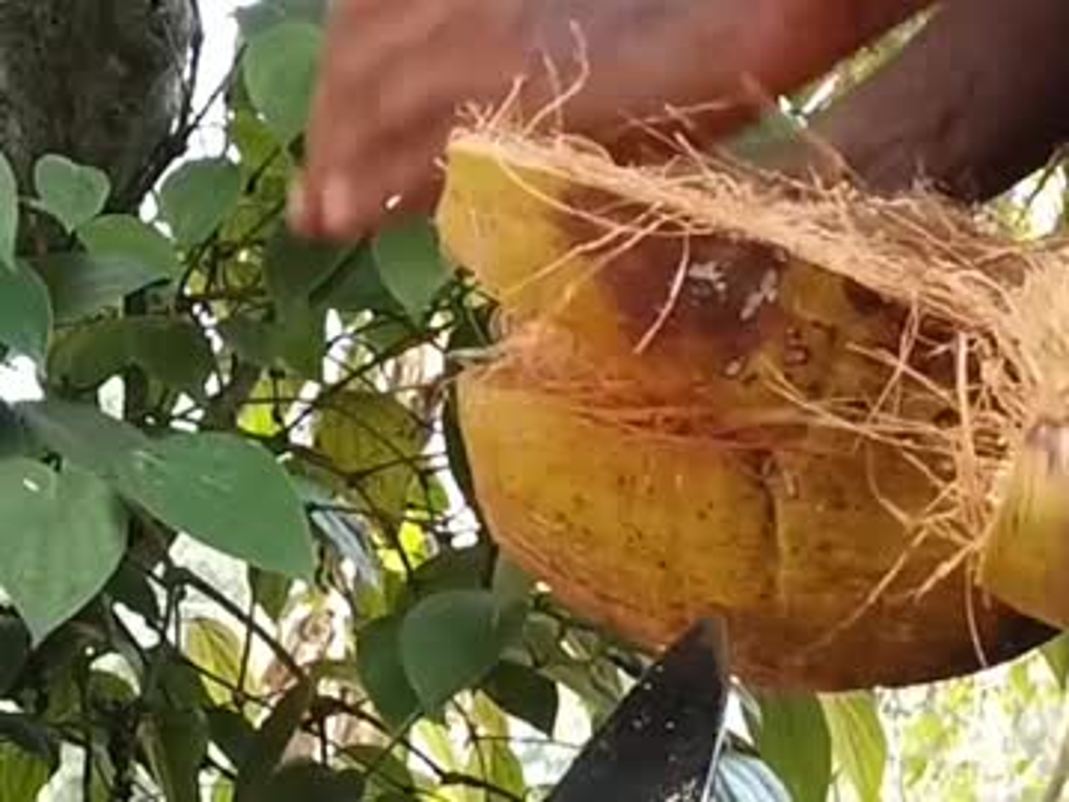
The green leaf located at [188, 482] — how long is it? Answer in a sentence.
Along its longest axis, the green leaf located at [188, 482] measures 0.13 meters.

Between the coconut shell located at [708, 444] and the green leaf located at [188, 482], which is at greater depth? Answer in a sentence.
Between the coconut shell located at [708, 444] and the green leaf located at [188, 482], the object deeper in the scene is the green leaf.

